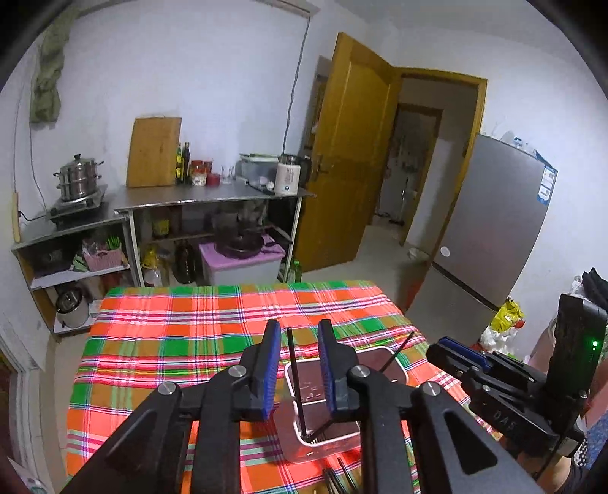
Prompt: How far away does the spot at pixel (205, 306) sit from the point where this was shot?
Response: 0.49 m.

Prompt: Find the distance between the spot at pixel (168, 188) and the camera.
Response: 1.16 m.

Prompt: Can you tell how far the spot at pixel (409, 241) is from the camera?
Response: 3.01 m.

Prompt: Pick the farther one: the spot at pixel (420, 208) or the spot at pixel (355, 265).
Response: The spot at pixel (420, 208).

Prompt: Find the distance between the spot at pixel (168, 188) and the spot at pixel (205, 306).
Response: 1.03 m.

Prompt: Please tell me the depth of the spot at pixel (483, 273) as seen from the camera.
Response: 0.92 m.

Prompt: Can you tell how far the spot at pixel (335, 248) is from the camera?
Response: 2.09 m.

